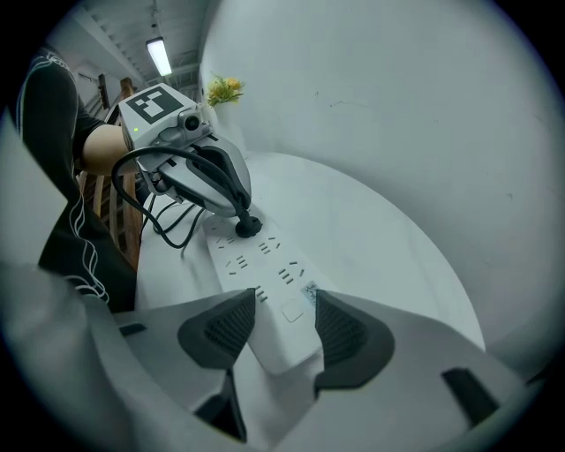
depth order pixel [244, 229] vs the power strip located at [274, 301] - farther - pixel [244, 229]
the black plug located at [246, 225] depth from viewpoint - 0.16 m
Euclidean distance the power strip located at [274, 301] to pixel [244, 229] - 0.09 m
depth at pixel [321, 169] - 0.39 m
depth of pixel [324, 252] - 0.17 m
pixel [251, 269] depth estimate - 0.13 m
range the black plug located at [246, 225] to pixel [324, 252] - 0.11 m
